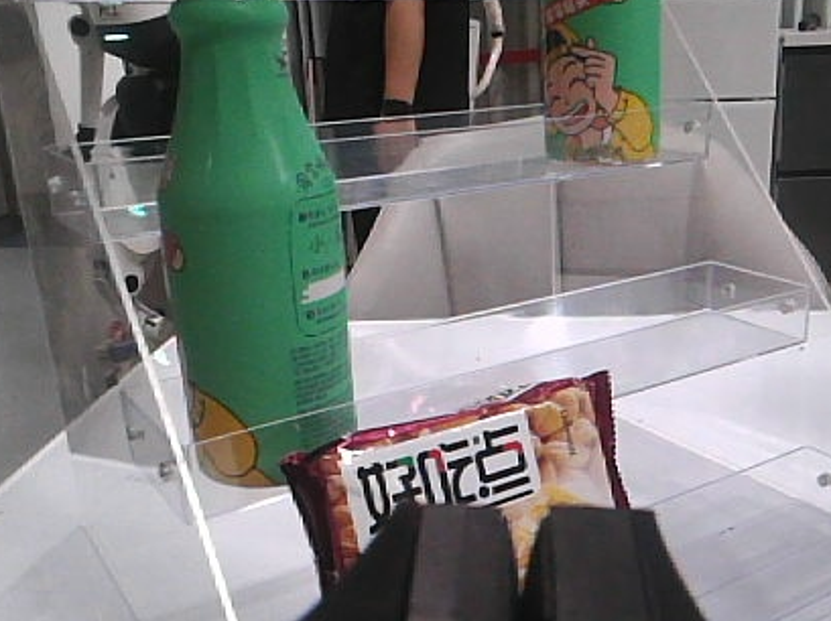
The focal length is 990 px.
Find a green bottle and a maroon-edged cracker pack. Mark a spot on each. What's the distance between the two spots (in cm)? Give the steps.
Green bottle: at (250, 234), depth ~ 35.5 cm
Maroon-edged cracker pack: at (464, 488), depth ~ 37.4 cm
Offset in the image plane ~ 11.9 cm
Depth offset = 37.4 - 35.5 = 1.9 cm
Distance = sqrt(offset in the image plane**2 + depth offset**2) = sqrt(11.9**2 + 1.9**2) = 12.1 cm
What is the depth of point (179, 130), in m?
0.361
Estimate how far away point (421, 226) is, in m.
1.050
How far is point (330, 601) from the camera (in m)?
0.088
